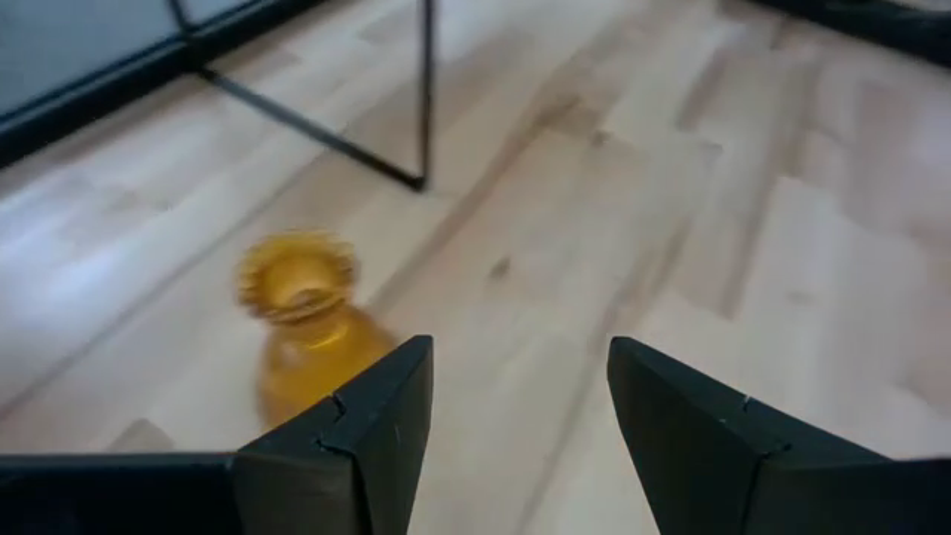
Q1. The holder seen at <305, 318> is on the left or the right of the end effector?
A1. Left.

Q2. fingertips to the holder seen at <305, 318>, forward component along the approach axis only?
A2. 4.5 centimetres.

